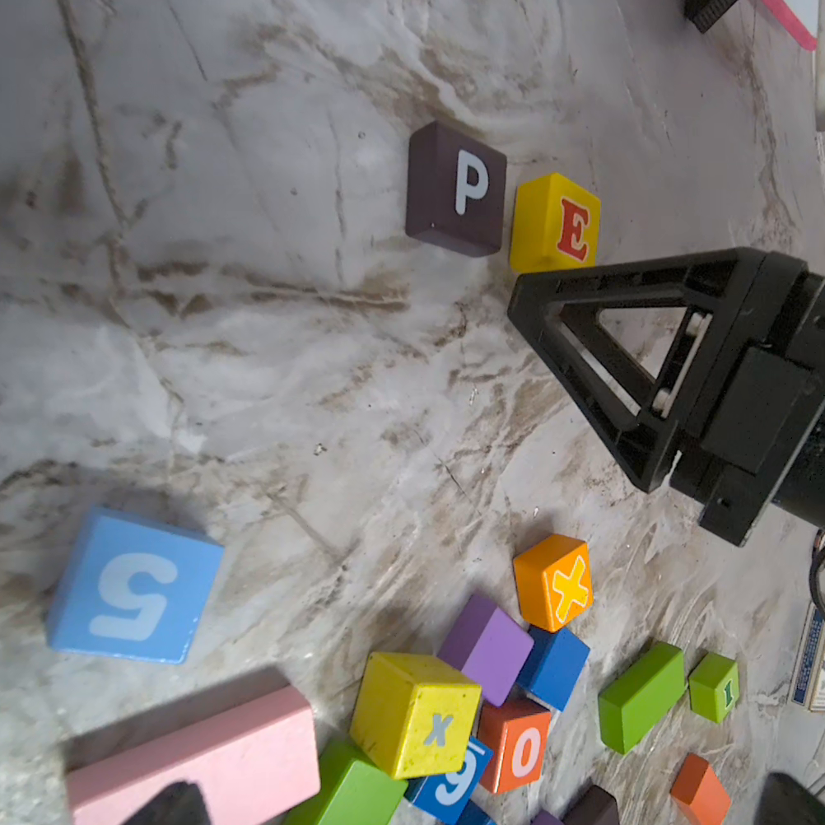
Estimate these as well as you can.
Which side would I find the block located at (136,584) on relative to my fingers, left or right?
Looks like left.
Approach-axis distance from fingertips to the block located at (136,584), please.
4.7 cm more.
The block located at (136,584): how far above or below the gripper axis, as the wrist camera sees it?
0.9 cm up.
